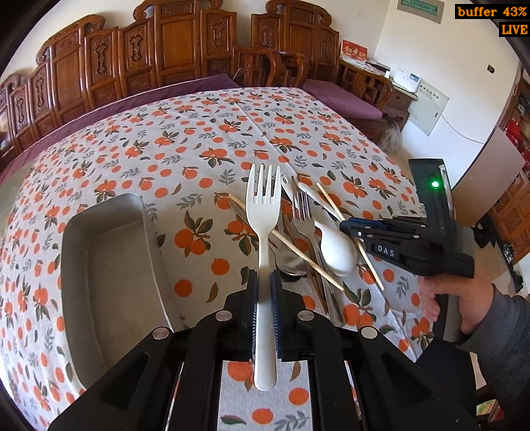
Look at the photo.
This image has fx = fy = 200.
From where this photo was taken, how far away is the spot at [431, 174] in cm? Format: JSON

{"value_cm": 12.5}

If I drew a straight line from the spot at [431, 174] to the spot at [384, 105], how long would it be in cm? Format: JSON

{"value_cm": 129.2}

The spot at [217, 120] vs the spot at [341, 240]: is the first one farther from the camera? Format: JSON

{"value": true}

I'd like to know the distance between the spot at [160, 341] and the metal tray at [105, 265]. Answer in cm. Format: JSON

{"value_cm": 21.1}

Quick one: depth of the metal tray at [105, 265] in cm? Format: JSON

{"value_cm": 19.7}

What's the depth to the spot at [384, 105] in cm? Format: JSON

{"value_cm": 98.2}

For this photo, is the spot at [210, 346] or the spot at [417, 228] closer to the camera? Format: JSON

{"value": "spot at [210, 346]"}

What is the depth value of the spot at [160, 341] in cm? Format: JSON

{"value_cm": 6.1}

